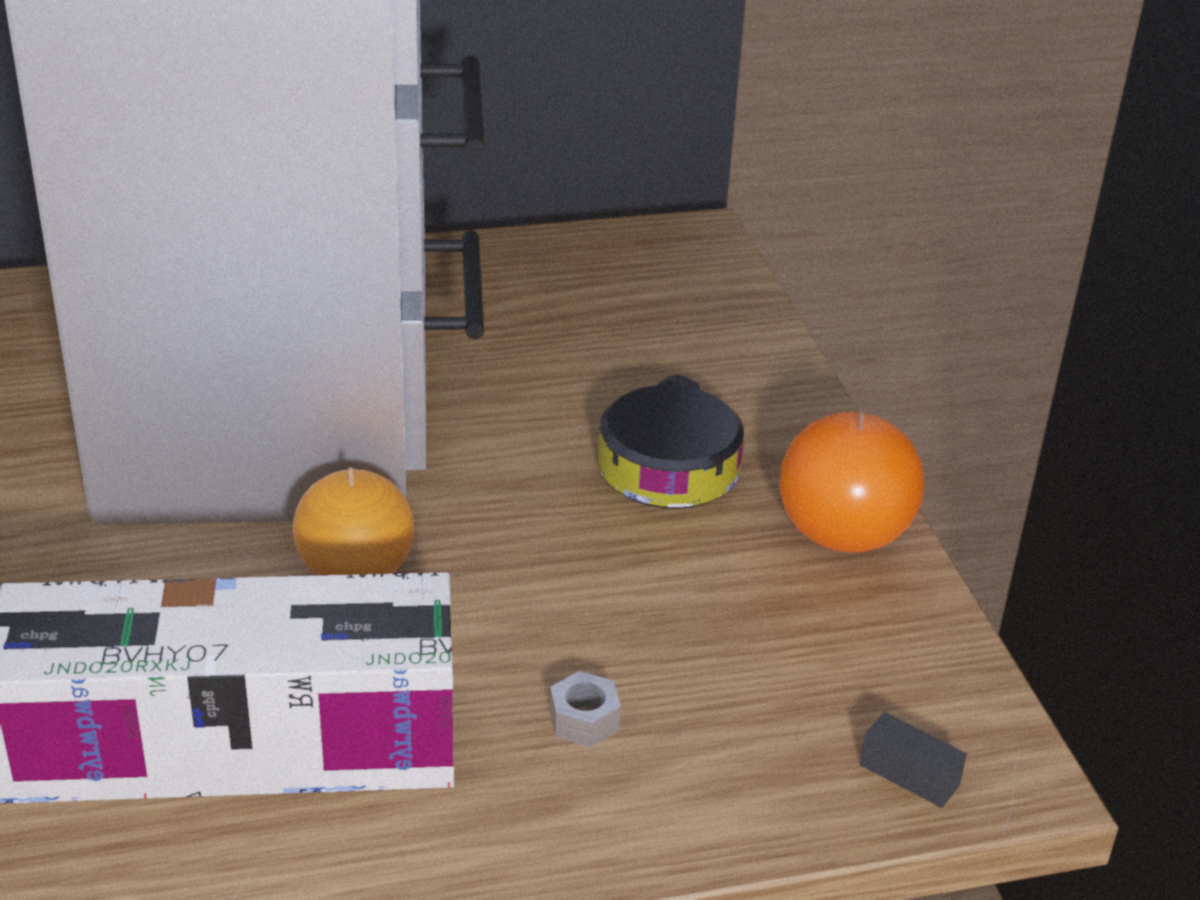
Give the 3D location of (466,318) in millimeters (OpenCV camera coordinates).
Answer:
(-79, -78, 1063)

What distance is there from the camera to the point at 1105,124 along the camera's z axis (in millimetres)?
3199

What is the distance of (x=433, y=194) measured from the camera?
1.32 metres

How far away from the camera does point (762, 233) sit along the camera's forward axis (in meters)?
2.83

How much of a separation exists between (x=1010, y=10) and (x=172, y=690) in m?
3.15

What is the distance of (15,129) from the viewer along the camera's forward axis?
121.5cm

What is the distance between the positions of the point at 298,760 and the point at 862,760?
0.894 ft

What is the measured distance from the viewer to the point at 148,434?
97.2 cm

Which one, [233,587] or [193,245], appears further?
[193,245]

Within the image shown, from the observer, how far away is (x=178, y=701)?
808 millimetres

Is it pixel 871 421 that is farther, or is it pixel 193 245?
pixel 871 421

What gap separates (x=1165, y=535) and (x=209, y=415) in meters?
0.78

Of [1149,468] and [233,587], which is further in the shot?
[1149,468]

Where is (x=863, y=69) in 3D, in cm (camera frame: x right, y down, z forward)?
(49.3, -71.2, 334.9)

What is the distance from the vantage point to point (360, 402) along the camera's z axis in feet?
3.19

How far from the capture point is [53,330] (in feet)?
3.82

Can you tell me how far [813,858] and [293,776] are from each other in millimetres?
246
